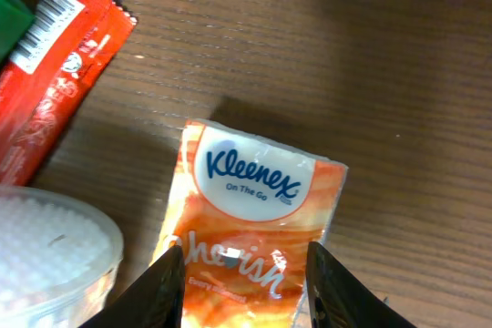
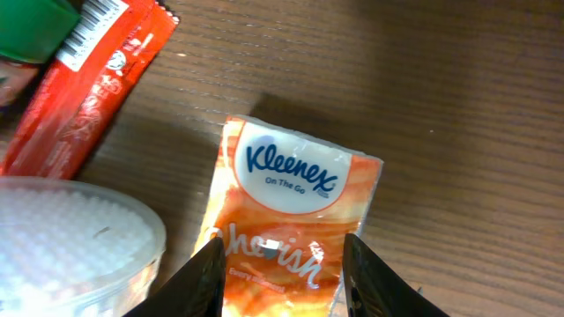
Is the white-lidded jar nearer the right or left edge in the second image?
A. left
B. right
A.

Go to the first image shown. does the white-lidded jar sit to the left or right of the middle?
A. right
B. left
B.

